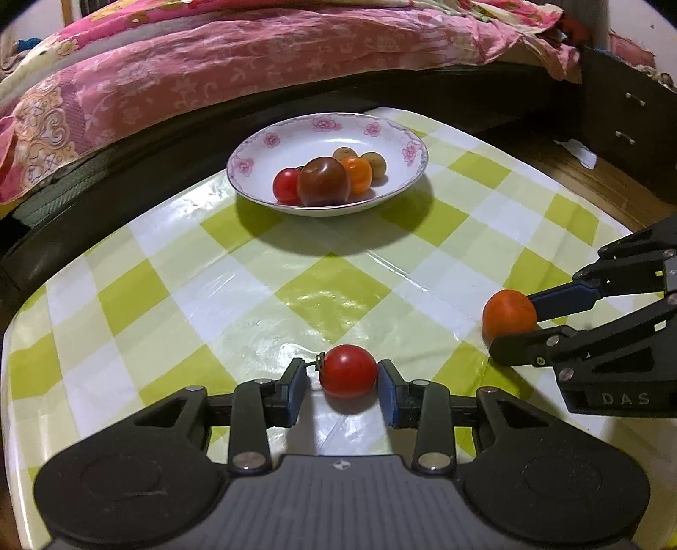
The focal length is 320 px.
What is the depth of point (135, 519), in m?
0.04
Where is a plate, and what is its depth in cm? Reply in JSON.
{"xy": [292, 142], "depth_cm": 31.2}
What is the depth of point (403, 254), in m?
0.22
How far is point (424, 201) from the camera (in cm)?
26.3
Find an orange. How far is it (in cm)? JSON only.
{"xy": [508, 312], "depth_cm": 15.6}
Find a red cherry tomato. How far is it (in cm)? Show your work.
Position in the image: (349, 369)
Opposite edges: (348, 344), (348, 398)
Apparent size = 398 - 344 = 54 px
True size: about 2.5 cm
Distance from the camera = focal length * true size / apparent size = 320 * 2.5 / 54 = 14.8 cm
